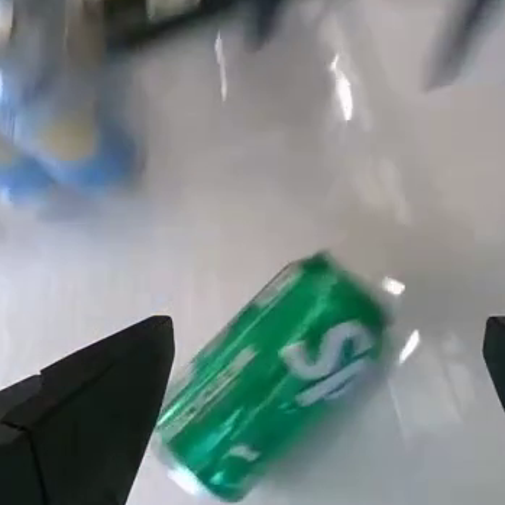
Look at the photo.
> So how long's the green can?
About 11.7 cm
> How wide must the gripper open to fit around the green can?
About 6.0 cm
